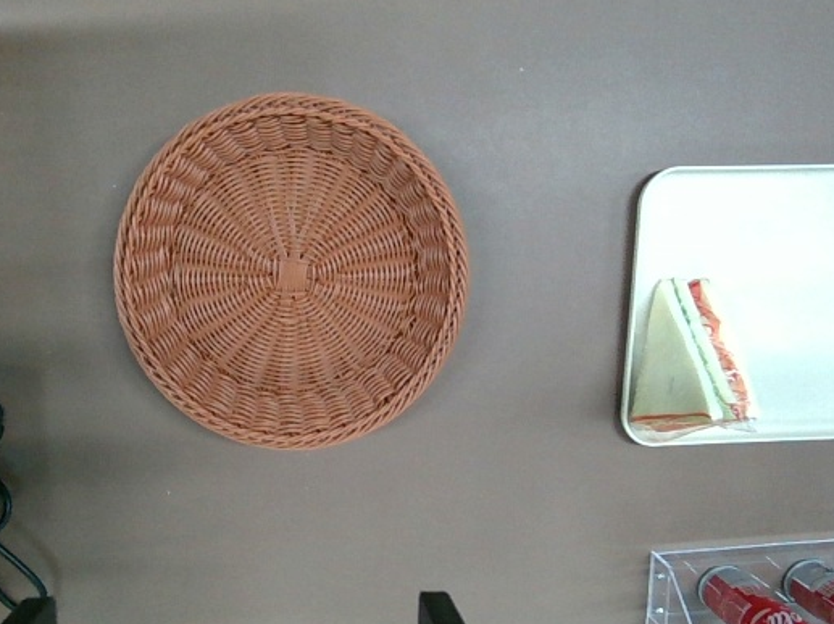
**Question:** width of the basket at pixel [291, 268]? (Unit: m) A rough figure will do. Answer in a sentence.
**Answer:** To fit around the basket at pixel [291, 268], the fingers should spread 0.29 metres.

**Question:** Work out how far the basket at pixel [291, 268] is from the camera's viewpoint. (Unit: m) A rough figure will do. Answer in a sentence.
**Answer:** Looking through the camera, the basket at pixel [291, 268] is about 0.56 metres away.

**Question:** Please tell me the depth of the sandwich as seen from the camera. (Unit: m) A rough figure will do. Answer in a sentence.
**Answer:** The depth of the sandwich is 0.53 metres.

